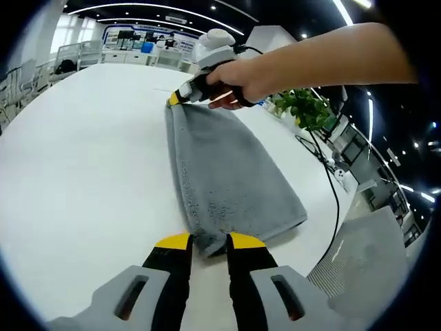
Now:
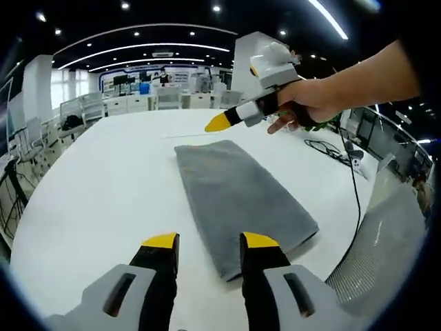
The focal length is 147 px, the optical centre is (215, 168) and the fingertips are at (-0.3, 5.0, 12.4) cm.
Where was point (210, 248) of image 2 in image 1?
[190, 207]
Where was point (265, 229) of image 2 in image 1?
[255, 205]
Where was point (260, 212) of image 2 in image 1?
[251, 183]
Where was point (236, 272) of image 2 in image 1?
[219, 246]
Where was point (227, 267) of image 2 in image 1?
[208, 238]
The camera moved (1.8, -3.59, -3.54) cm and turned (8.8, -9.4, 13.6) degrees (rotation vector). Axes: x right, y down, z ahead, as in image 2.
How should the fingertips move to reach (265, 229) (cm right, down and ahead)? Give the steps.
Same point in image 1: (255, 205)
Lens distortion: too large to triangulate
Depth by eye: about 19.1 cm
Right of the camera: about 7.3 cm
Down from the camera: about 8.9 cm
Offset = (right, down, depth) - fingertips = (7.3, 8.9, 19.1) - (-0.3, 5.0, 12.4) = (7.6, 3.9, 6.7) cm
Is that point where the fingertips would close? no
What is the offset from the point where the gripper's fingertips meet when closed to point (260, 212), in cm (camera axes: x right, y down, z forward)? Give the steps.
Same point in image 1: (251, 183)
Lens distortion: too large to triangulate
Depth by eye: about 22.4 cm
Right of the camera: about 7.4 cm
Down from the camera: about 7.1 cm
Offset = (right, down, depth) - fingertips = (7.4, 7.1, 22.4) - (-0.3, 5.0, 12.4) = (7.7, 2.1, 10.0) cm
Is that point where the fingertips would close? no
